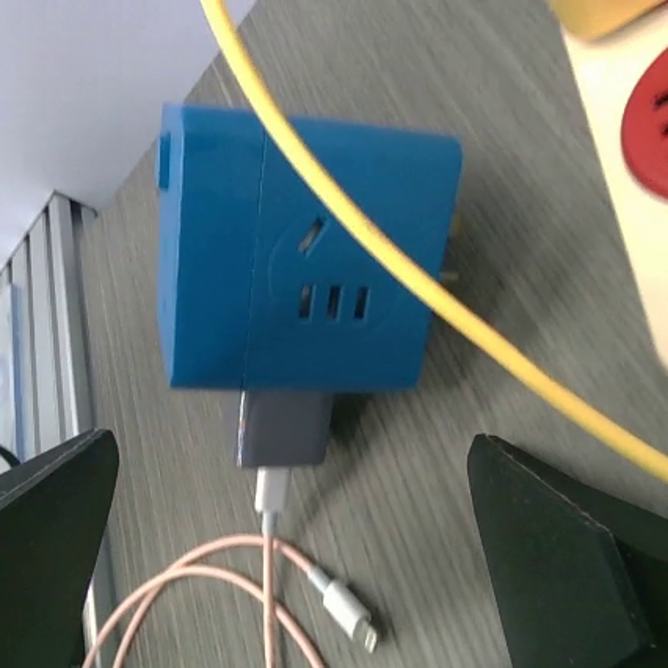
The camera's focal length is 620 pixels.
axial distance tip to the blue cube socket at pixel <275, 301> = 0.012 metres
